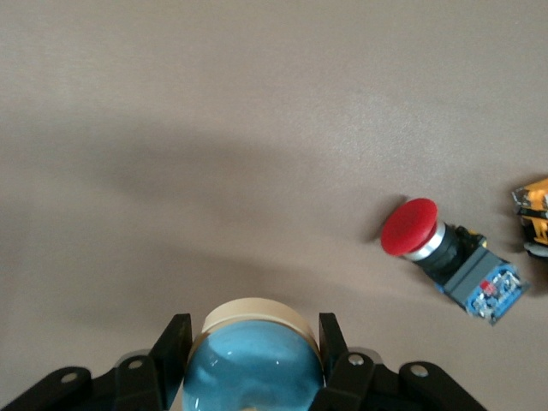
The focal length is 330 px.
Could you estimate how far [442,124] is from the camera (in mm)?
196

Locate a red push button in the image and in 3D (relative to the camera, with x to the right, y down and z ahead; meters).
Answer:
(437, 252), at (0.086, 0.024, 0.177)

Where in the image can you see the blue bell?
(253,363)

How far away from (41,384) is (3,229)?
151mm

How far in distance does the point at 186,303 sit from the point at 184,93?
0.131 m

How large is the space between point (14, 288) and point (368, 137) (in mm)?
244

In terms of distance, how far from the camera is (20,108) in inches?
7.66

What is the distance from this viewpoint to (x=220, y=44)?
0.189 meters

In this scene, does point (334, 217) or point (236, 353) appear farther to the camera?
point (334, 217)

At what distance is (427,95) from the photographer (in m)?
0.193

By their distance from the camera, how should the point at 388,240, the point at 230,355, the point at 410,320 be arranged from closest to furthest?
the point at 230,355 < the point at 388,240 < the point at 410,320

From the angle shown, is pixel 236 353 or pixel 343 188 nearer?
pixel 236 353

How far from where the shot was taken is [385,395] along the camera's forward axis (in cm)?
10.2

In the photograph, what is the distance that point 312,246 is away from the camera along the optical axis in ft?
0.682

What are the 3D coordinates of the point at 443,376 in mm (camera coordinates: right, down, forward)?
(52, 53, 102)

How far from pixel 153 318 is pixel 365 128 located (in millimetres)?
180

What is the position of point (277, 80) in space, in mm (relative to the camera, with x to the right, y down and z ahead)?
(1, -74, 192)

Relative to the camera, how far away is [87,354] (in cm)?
22.0

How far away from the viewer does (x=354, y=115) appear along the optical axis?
19.5cm
